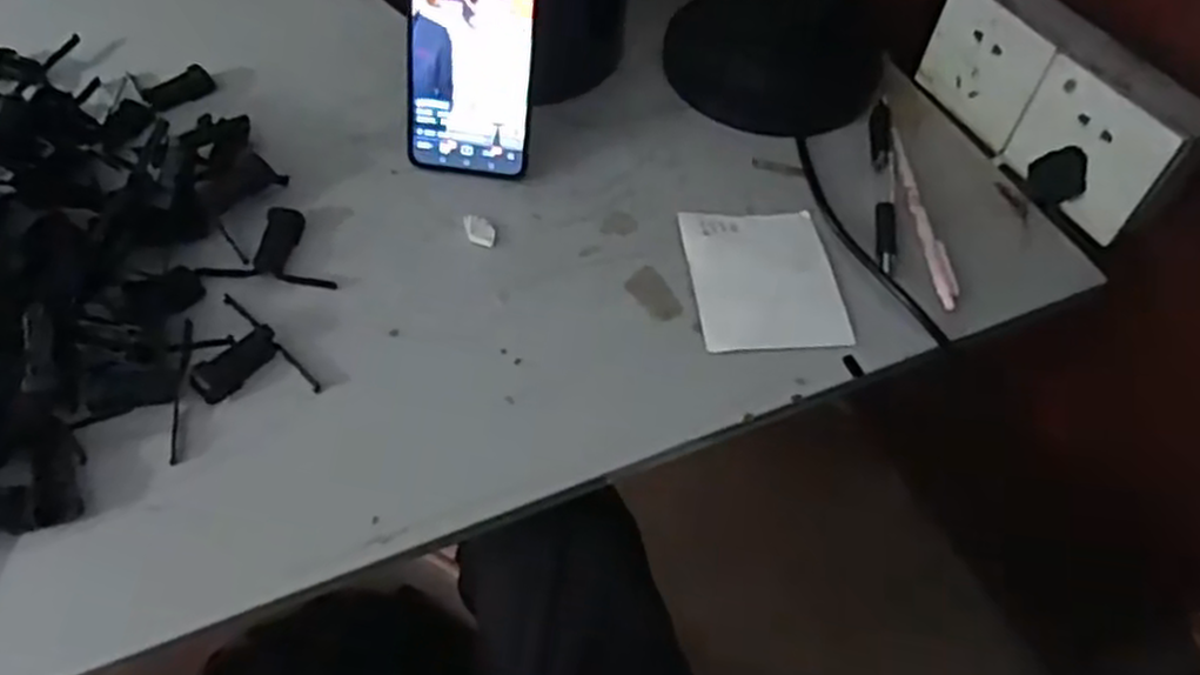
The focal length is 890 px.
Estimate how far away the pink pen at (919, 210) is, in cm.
54.0
